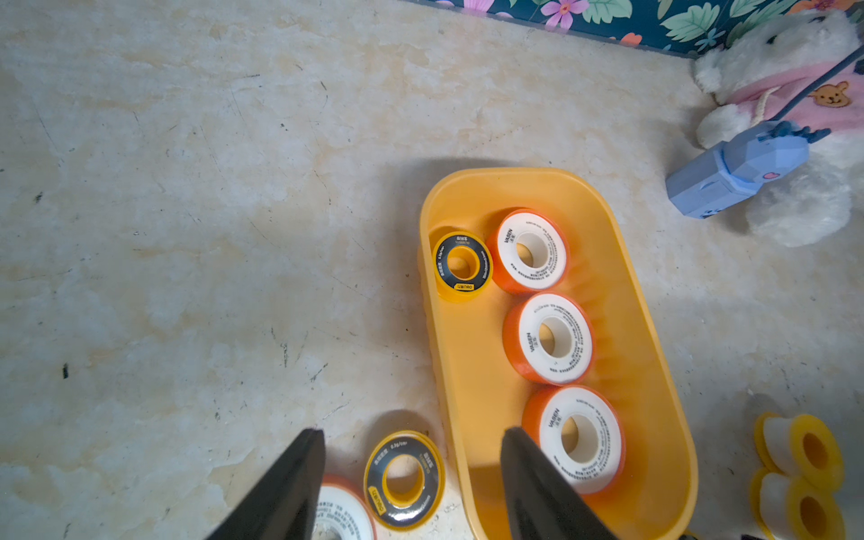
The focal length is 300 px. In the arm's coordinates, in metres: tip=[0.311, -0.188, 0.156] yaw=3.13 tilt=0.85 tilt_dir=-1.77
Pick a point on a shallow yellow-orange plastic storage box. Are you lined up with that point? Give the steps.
Shallow yellow-orange plastic storage box: at (646, 505)
Going straight down, the gripper lands at: (380, 413)
Offset right in the image ≈ 0.169 m
Offset up in the image ≈ -0.050 m
Image right, in the arm's axes = (cos(yaw), sin(yaw)) = (cos(3.13), sin(3.13)) = (-1.000, 0.012)
Image up, in the arm's axes = (-sin(yaw), cos(yaw)) = (-0.012, -1.000)
Move = offset right * image right + offset up * image up = 0.169 * (-1.000, 0.012) + (-0.050) * (-0.012, -1.000) = (-0.168, 0.052) m
Target = tip + move = (0.311, -0.188) + (-0.168, 0.052) = (0.143, -0.136) m
Distance to move = sqrt((-0.168)^2 + 0.052^2) = 0.176 m
Lined up (within 0.02 m)? 0.176 >= 0.02, so no
